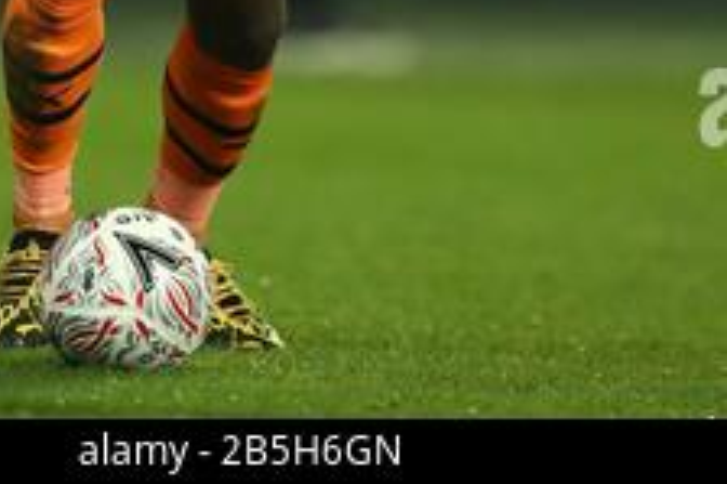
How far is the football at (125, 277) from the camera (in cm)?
1215.6
